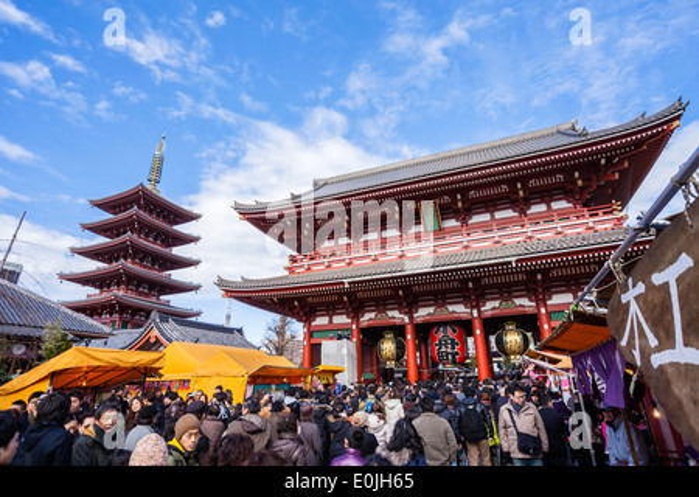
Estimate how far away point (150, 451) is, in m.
2.53
